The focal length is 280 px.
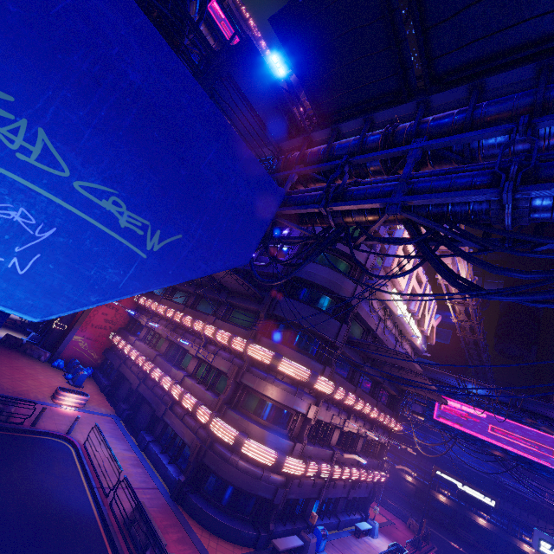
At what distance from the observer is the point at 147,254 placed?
6152 millimetres

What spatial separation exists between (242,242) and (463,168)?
23.0 feet

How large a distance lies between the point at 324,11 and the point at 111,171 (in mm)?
8791

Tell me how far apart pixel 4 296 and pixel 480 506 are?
36.7 meters

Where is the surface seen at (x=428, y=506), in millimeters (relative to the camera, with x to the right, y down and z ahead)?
(22971, 34951, 42125)

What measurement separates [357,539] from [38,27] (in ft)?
104

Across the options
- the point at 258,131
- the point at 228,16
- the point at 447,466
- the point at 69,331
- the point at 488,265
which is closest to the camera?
the point at 488,265

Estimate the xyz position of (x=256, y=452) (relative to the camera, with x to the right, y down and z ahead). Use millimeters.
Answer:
(-1088, 9378, 14820)

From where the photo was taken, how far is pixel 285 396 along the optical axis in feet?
53.7

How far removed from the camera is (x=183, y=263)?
22.3 feet

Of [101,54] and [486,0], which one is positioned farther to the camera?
[486,0]

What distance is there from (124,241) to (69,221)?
975 millimetres

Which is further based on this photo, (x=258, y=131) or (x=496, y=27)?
(x=258, y=131)

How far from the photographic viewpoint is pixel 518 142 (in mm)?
7699

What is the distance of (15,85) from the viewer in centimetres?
442

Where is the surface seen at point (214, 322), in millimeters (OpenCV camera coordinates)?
(-4921, 3563, 21719)

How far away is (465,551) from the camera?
32969 millimetres

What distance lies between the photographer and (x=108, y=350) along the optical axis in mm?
29672

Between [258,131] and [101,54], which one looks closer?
[101,54]

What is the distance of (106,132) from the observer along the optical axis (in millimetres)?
5355

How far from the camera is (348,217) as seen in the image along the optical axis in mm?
9773

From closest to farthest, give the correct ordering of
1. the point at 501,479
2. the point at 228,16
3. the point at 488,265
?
the point at 488,265, the point at 228,16, the point at 501,479

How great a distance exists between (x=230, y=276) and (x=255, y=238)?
10.6 m
